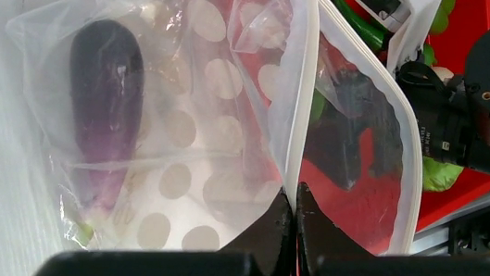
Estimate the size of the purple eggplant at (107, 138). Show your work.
True size ~ 14.6 cm
Edge pixels: (107, 19), (107, 213)
Size in the image = 213 - 19 = 194 px
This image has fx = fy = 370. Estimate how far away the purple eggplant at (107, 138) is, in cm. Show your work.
Distance = focal length * true size / size in the image = 370 * 14.6 / 194 = 27.8 cm
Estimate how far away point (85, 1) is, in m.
0.267
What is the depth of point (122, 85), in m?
0.274
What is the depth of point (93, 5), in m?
0.268
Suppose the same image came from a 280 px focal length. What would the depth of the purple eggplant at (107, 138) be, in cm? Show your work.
Distance = focal length * true size / size in the image = 280 * 14.6 / 194 = 21.1 cm
